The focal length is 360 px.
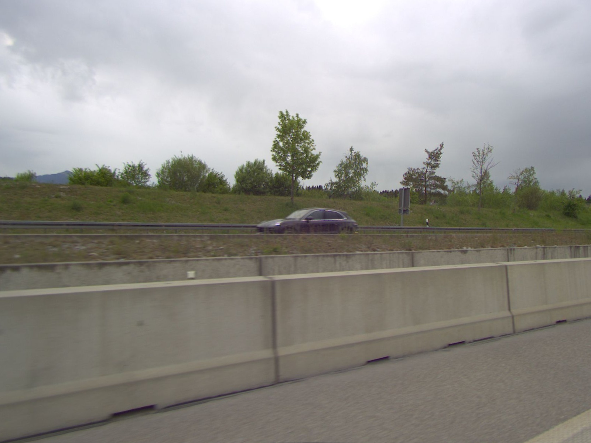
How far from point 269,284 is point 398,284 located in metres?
2.63

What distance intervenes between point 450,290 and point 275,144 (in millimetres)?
25861

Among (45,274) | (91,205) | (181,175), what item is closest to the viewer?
(45,274)

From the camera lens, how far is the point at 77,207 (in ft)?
70.9

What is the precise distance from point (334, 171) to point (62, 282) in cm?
3649

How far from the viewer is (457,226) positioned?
112ft

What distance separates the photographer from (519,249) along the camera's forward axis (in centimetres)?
963

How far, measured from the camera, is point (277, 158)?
2932 cm

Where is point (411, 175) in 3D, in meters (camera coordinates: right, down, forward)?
(14.93, -5.68, 45.97)

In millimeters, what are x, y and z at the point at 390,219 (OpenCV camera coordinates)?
(8454, -169, 31928)

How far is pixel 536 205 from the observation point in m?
57.7

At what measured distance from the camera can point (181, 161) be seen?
31454mm

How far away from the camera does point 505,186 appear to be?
5415 cm

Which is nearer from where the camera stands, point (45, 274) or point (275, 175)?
point (45, 274)

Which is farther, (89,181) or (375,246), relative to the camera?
(89,181)

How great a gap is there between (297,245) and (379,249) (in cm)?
183

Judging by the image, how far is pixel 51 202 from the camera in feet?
70.7

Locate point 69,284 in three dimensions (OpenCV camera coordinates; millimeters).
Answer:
(-2879, 777, 4813)

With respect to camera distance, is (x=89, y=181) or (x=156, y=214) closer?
(x=156, y=214)

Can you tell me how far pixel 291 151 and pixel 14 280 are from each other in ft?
78.5

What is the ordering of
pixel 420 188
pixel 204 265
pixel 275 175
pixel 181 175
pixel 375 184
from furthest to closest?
pixel 420 188, pixel 375 184, pixel 275 175, pixel 181 175, pixel 204 265

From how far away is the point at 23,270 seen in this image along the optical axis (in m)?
4.59

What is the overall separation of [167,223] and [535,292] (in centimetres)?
2029
